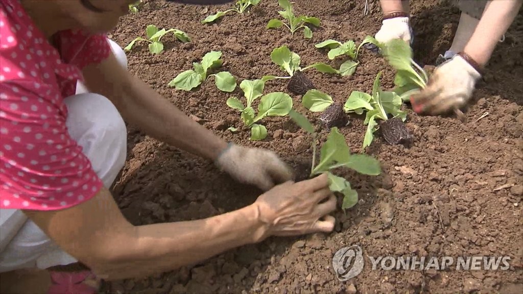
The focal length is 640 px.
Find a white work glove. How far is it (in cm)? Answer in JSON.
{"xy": [254, 166], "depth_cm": 106.8}
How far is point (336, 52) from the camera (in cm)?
138.9
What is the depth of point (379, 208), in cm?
105.2
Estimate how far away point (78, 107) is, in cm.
97.0
